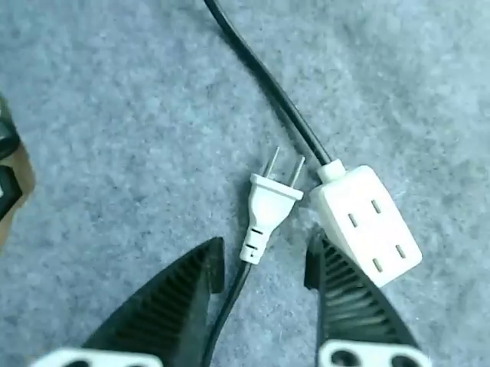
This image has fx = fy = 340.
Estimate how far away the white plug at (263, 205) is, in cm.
15.0
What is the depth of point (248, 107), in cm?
16.0
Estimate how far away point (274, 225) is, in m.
0.15
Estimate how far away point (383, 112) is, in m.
0.17
